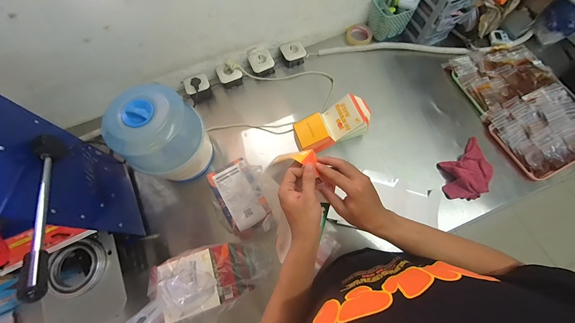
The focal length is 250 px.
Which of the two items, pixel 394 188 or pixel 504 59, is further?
pixel 504 59

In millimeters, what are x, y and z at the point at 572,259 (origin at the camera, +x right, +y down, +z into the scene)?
(1582, 546, 1363)

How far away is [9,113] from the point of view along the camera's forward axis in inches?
17.73

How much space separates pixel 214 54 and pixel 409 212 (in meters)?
0.816

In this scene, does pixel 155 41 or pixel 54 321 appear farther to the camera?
pixel 155 41

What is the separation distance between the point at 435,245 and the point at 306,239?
0.209 meters

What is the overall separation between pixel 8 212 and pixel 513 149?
1.196m

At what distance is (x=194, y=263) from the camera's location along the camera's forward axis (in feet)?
1.637

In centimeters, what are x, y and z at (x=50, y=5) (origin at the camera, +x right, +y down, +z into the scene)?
(-53.9, -35.5, 55.9)

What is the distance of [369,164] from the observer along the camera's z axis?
0.801m

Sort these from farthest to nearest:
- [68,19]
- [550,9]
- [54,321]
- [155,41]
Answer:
[550,9] → [155,41] → [68,19] → [54,321]

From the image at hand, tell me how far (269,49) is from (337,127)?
0.399 metres

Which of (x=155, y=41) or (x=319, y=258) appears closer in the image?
(x=319, y=258)

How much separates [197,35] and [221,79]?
0.157 meters

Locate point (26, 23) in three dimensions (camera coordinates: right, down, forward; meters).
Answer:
(-0.596, -0.316, 0.561)

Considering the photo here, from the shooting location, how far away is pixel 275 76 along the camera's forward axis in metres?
0.962

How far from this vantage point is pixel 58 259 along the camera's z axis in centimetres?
56.6

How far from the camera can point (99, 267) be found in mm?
574

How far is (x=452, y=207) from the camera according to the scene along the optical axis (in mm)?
724

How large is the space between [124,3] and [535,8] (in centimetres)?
142.0

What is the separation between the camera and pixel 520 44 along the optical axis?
922mm

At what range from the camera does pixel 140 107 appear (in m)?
0.571

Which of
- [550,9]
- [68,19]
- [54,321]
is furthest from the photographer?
[550,9]
